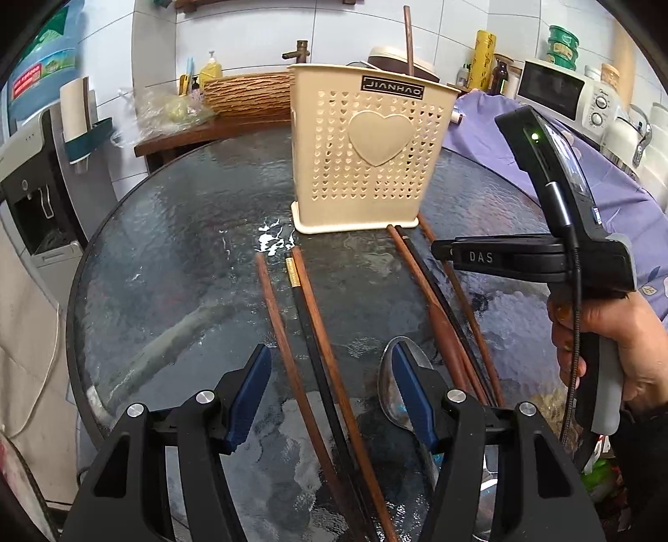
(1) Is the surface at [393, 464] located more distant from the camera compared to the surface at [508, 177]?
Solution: no
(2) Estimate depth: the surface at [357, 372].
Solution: 15.2 centimeters
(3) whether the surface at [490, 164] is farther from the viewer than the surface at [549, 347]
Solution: yes
